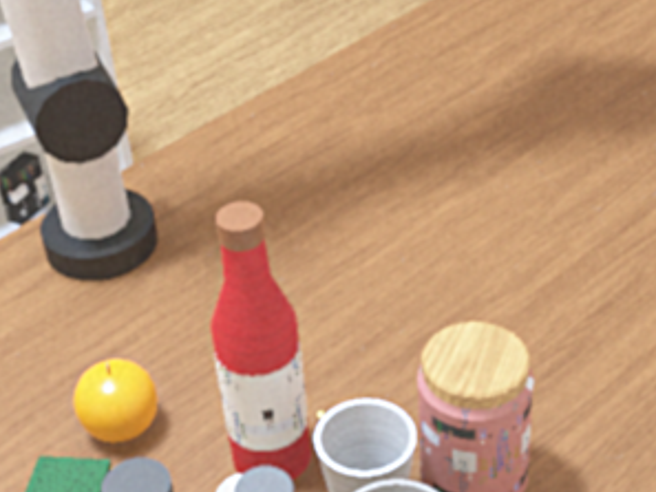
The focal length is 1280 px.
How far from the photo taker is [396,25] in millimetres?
1450

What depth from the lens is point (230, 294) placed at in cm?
84.5

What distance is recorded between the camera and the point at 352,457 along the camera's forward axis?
0.915 metres

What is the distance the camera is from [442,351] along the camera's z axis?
2.832 ft

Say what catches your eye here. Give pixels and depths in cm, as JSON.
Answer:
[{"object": "jar", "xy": [475, 418], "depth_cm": 84.1}]

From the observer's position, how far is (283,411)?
0.898 m

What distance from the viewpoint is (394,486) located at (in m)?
0.839

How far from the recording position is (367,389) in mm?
1013

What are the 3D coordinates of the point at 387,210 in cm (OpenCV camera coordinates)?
(5.5, -3.3, 118.8)

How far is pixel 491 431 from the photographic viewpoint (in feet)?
2.784
